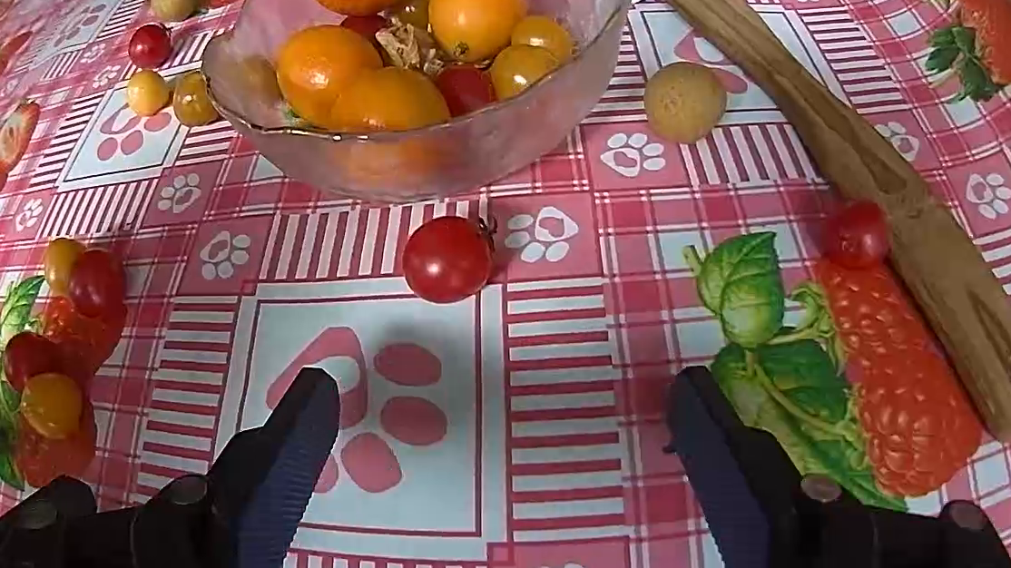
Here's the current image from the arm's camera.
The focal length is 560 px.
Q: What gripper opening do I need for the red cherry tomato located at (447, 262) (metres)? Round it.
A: 0.02 m
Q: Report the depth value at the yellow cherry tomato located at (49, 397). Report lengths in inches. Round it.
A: 5 in
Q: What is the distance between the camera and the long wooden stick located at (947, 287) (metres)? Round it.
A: 0.12 m
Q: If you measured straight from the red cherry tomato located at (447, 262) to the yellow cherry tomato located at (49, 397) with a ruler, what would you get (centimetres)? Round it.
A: 13 cm
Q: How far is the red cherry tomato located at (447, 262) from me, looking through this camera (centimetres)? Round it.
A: 13 cm
